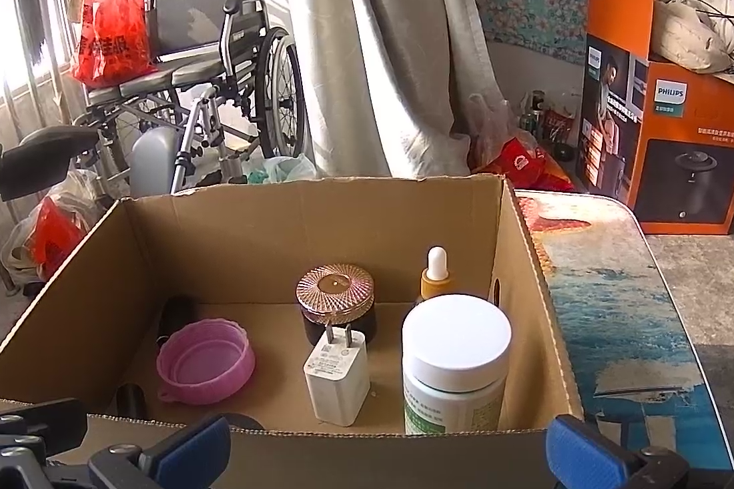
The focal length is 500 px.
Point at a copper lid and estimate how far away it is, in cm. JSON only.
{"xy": [333, 293], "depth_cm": 36.4}
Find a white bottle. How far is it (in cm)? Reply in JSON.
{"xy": [455, 338], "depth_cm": 22.5}
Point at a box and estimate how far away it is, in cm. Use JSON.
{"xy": [233, 248], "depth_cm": 39.7}
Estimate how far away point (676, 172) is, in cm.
121.7
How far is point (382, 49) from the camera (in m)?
1.137
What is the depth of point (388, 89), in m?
1.225
